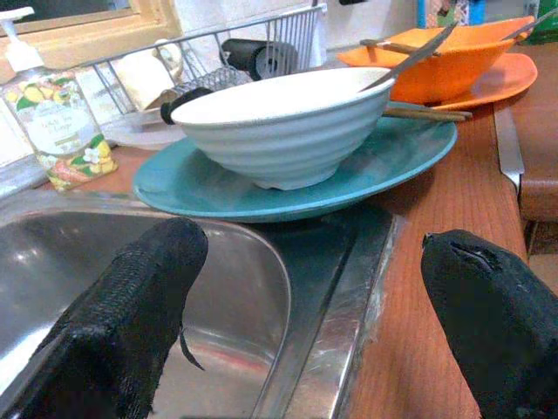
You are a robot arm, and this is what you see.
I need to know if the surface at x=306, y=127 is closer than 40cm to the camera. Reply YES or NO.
YES
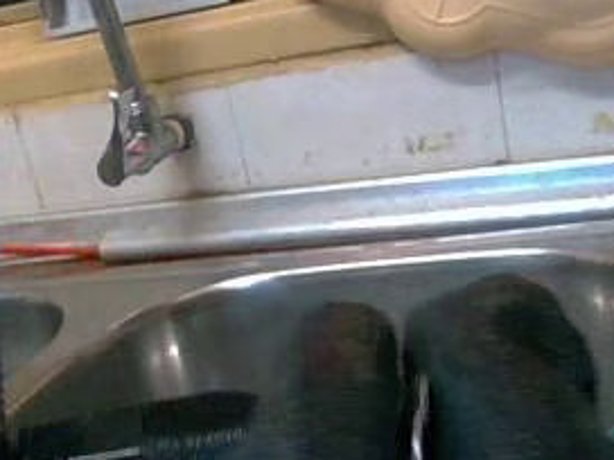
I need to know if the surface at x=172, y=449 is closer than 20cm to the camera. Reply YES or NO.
YES
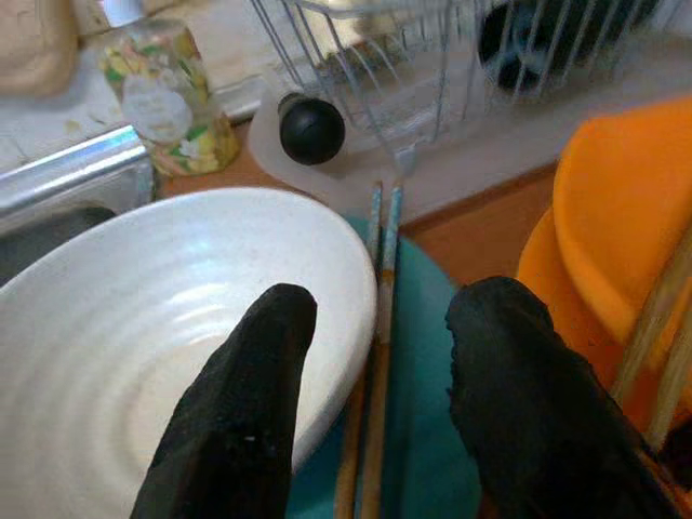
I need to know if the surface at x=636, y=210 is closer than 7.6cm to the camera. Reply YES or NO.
NO
